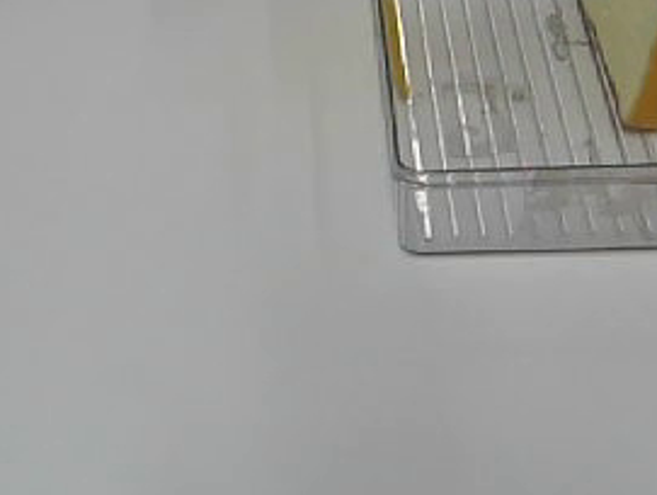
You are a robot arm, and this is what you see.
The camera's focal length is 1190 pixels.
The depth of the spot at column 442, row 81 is 0.55 metres.
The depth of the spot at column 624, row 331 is 0.46 metres.
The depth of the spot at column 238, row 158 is 0.51 metres.
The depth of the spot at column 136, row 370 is 0.44 metres.
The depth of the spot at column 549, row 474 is 0.41 metres.
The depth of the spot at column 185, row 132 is 0.52 metres.
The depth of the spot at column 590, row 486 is 0.41 metres.
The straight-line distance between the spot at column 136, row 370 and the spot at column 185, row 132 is 0.13 metres.
